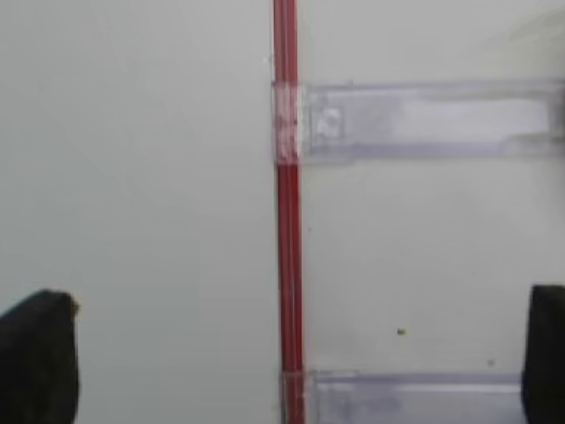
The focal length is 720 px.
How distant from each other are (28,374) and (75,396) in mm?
22

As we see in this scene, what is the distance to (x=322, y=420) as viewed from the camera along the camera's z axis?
35.1 centimetres

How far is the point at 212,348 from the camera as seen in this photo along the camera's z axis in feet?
1.16

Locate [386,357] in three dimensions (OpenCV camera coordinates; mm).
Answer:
(49, 68, 343)

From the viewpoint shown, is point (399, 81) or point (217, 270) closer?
point (399, 81)

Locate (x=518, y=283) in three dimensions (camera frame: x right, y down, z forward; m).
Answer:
(0.108, 0.033, 0.331)

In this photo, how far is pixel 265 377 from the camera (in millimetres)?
352

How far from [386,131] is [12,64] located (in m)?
0.18

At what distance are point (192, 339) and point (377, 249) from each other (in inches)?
3.93

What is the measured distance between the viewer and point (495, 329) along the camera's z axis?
33.5cm

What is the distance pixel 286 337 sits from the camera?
1.141 ft

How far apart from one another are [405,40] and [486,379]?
16.1cm

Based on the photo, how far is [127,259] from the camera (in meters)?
0.35

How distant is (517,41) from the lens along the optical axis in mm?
316

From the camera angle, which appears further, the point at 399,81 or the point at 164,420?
the point at 164,420

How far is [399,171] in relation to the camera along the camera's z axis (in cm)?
33.0

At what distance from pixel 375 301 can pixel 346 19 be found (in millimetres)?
131

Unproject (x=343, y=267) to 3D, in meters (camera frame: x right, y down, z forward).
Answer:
(0.029, 0.026, 0.340)

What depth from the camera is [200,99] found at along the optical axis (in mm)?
336

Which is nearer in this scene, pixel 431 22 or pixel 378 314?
pixel 431 22

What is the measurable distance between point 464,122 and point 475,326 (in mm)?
94
